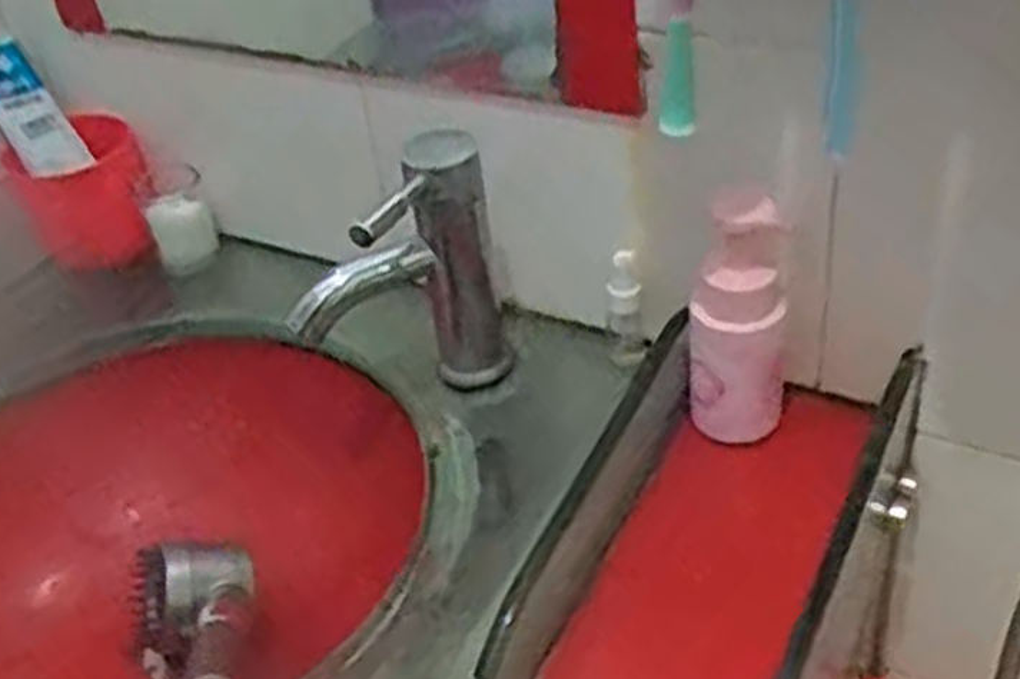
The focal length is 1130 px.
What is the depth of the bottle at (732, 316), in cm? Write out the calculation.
Edges: (738, 189), (738, 444)
Physical size ≈ 15.5 cm
Apparent size = 444 - 189 = 255 px
Depth = focal length × physical size / apparent size = 1130 × 15.5 / 255 = 68.7 cm
